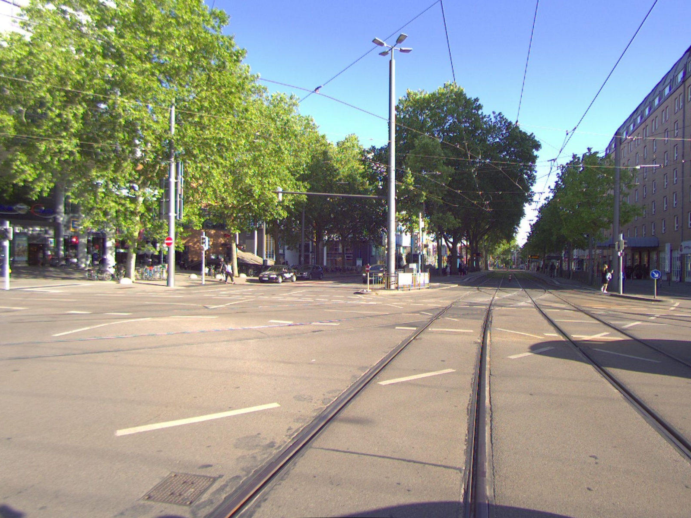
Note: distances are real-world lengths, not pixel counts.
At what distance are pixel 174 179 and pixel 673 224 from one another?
55.6 m

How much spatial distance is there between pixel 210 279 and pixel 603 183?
32.7 meters

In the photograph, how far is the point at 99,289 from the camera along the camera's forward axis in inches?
964

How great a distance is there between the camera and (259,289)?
993 inches

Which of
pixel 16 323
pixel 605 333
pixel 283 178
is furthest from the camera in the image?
pixel 283 178

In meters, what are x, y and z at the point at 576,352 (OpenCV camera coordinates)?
(4.11, 1.61, 7.49)

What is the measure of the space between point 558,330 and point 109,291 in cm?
2286

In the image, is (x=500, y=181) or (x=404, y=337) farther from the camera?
(x=500, y=181)

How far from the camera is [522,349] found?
7.82 m

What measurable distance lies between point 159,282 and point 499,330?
2668 centimetres

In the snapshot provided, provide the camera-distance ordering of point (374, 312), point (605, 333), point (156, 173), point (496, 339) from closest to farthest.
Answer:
point (496, 339), point (605, 333), point (374, 312), point (156, 173)

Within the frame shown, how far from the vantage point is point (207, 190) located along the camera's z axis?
1276 inches

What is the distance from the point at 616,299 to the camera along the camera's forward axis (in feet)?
64.6

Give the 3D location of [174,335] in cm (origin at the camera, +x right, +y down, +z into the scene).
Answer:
(-359, 155, 899)

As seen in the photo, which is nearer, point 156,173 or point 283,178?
point 156,173

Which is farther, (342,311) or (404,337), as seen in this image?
(342,311)

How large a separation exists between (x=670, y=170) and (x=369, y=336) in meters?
59.5

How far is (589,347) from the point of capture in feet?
26.0

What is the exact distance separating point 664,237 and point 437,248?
100 ft

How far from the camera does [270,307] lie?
1466cm

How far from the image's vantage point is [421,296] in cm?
2080

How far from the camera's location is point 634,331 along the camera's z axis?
1000 centimetres

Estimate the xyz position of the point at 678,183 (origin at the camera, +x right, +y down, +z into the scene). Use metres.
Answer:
(38.80, -8.46, 49.08)
